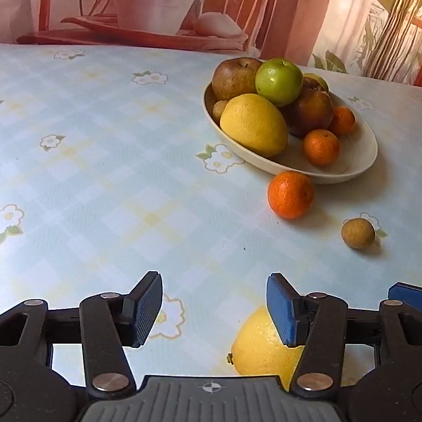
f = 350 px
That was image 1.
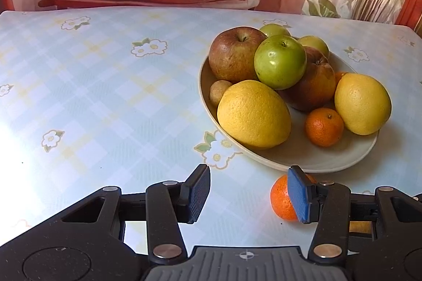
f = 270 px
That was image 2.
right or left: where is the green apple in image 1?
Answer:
right
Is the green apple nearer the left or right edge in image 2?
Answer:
right
